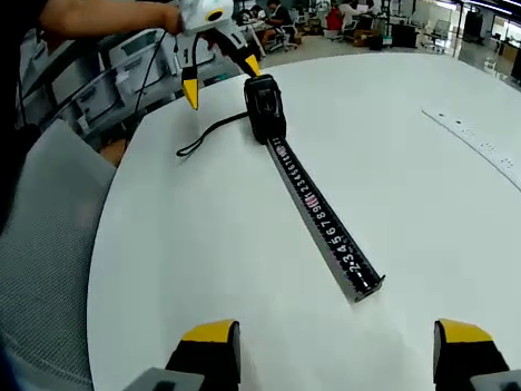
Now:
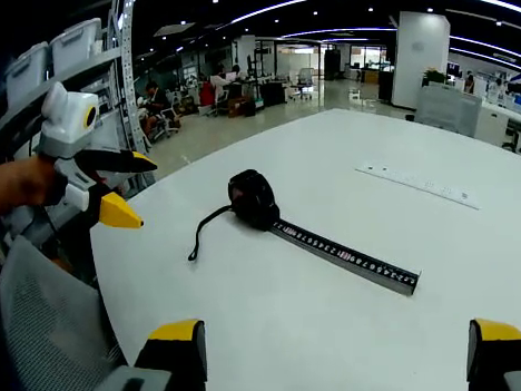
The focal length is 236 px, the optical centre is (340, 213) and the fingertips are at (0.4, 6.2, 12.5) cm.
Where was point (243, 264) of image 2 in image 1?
[218, 172]
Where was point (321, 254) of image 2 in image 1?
[290, 188]
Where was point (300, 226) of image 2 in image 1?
[293, 150]
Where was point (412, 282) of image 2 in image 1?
[366, 286]
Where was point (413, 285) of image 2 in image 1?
[367, 291]
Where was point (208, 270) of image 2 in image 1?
[190, 168]
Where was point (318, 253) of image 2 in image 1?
[289, 186]
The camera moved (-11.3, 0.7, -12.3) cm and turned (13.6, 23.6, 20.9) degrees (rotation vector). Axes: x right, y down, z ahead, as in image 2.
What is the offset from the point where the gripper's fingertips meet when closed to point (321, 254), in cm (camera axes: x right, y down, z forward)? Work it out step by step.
In image 1: (290, 188)
Lens distortion: small
Corrected for the turn = (290, 188) rotated by (-13.6, -23.6, -20.9) degrees = (176, 289)
Parallax in x = 176 - 321 = -145 px
Pixels from centre = 176 - 340 = -164 px
Depth = (focal length · move right - pixels from centre · move ahead) / parallax = (236 · (-11.3) - (-164) · (-12.3)) / (-145) = (-2666.8 - 2017.2) / (-145) = -4684 / (-145) = 32.3 cm
Right of the camera = (x - centre x) · depth / focal length = (321 - 340) · 32.3 / 236 = -2.6 cm
Down from the camera = (y - centre y) · depth / focal length = (254 - 213) · 32.3 / 236 = 5.6 cm
From the fingertips = (right, down, depth) - fingertips = (-2.6, 5.6, 32.3) - (0.4, 6.2, 12.5) = (-3.0, -0.6, 19.8) cm
Would closing now pinch that exact spot? no
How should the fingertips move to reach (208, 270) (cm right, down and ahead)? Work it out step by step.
In image 1: (190, 168)
Lens distortion: too large to triangulate
Estimated depth ≈ 29.3 cm
Right of the camera ≈ -18.8 cm
Down from the camera ≈ 8.1 cm
From the fingertips = (right, down, depth) - fingertips = (-18.8, 8.1, 29.3) - (0.4, 6.2, 12.5) = (-19.2, 1.9, 16.8) cm
Would closing now pinch that exact spot? no
